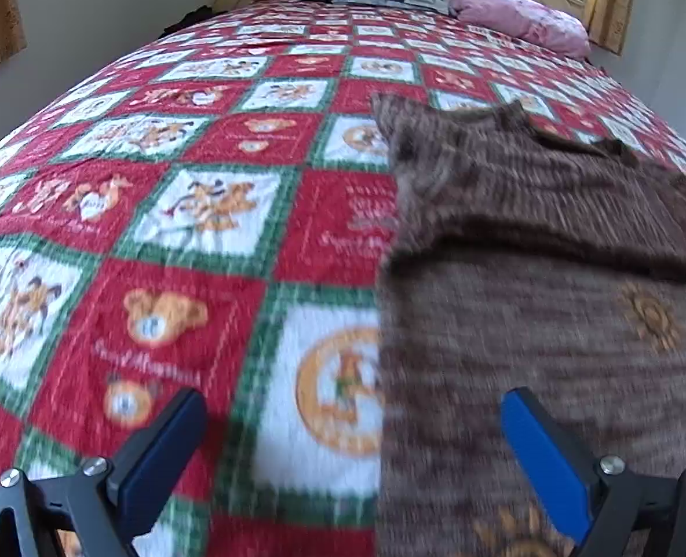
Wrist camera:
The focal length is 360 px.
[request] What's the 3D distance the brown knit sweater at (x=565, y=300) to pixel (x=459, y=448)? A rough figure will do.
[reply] Approximately 10cm.
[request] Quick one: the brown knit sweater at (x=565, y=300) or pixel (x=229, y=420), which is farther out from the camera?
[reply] It's the brown knit sweater at (x=565, y=300).
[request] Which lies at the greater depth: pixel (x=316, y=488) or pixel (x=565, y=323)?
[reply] pixel (x=565, y=323)
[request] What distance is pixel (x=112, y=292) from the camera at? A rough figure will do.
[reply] Close to 14cm.
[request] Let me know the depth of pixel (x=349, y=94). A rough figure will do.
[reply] Estimated at 32cm.
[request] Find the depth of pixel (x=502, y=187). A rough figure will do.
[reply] The camera is 20cm from pixel (x=502, y=187).
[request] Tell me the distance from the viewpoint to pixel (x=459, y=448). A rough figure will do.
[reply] Its depth is about 10cm.
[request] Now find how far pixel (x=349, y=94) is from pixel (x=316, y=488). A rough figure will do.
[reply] They're about 33cm apart.
